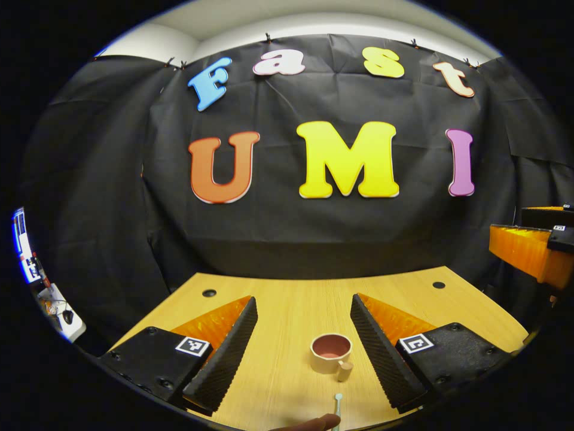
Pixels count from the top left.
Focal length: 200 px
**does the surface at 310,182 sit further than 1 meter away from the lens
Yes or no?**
No.

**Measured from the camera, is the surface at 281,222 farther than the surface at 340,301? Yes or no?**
Yes.

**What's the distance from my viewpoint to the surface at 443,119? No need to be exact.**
0.50 meters.

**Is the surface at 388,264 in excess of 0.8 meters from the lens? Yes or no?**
No.

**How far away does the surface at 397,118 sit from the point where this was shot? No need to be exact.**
Looks like 0.59 meters.

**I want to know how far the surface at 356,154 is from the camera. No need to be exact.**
The camera is 0.63 meters from the surface at 356,154.

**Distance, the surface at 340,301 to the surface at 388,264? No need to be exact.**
It comes to 0.30 meters.

